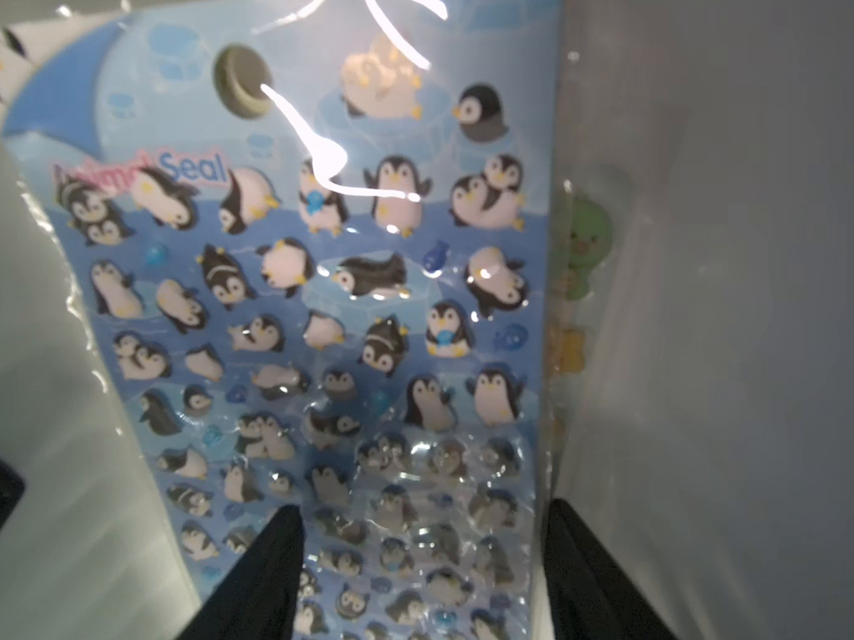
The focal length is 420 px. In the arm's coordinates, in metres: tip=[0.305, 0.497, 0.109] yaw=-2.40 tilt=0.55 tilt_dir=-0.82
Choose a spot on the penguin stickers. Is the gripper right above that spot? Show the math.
Penguin stickers: pixel (333, 280)
Spot straight below the gripper: (432, 531)
Offset right in the image ~ -0.020 m
Offset up in the image ~ 0.052 m
Image right, in the arm's axes = (cos(yaw), sin(yaw)) = (cos(-2.40), sin(-2.40)) = (-0.737, -0.675)
Image up, in the arm's axes = (-sin(yaw), cos(yaw)) = (0.675, -0.737)
Move = offset right * image right + offset up * image up = -0.020 * (-0.737, -0.675) + 0.052 * (0.675, -0.737) = (0.050, -0.025) m
Target = tip + move = (0.305, 0.497) + (0.050, -0.025) = (0.355, 0.472) m
Length of the move = sqrt(0.050**2 + (-0.025)**2) = 0.056 m
Lined up (within 0.02 m)? 0.056 >= 0.02, so no
